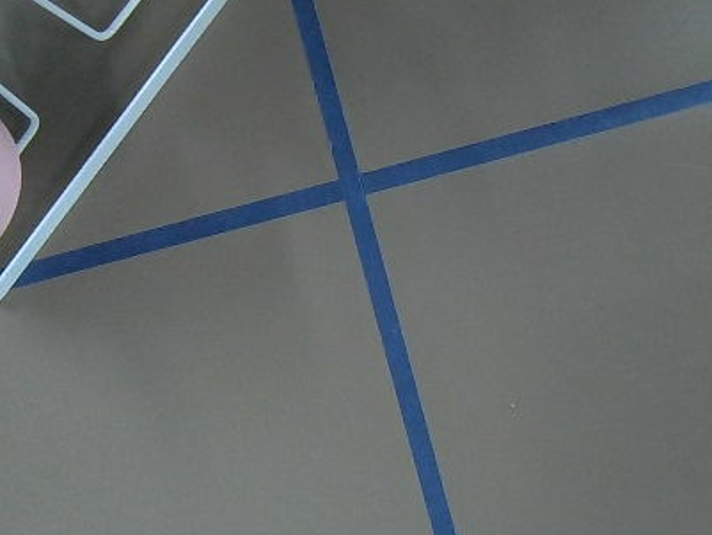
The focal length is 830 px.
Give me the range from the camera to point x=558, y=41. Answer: About 38.5 cm from the camera.
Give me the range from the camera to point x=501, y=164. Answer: About 38.3 cm from the camera.
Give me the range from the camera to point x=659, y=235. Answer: About 37.8 cm from the camera.
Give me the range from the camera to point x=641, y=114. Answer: About 38.2 cm from the camera.
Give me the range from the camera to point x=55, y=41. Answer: About 39.3 cm from the camera.
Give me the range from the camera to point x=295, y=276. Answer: About 38.4 cm from the camera.
